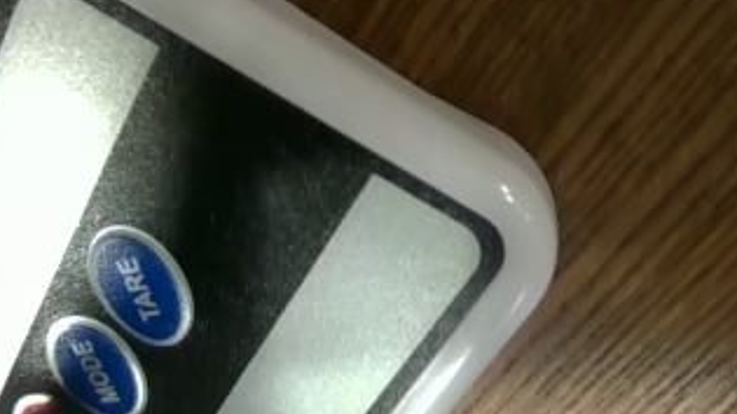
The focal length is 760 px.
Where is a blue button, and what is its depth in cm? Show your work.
Location: (139, 284)
Opposite edges: (94, 237), (186, 330)
Size in pixels = √((186 - 94)² + (330 - 237)²) = 131 px
Actual size ≈ 1.5 cm
Distance from the camera = focal length · actual size / size in pixels = 760 · 1.5 / 131 = 8.7 cm
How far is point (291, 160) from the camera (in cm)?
7.8
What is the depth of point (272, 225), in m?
0.081
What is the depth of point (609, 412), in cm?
10.2
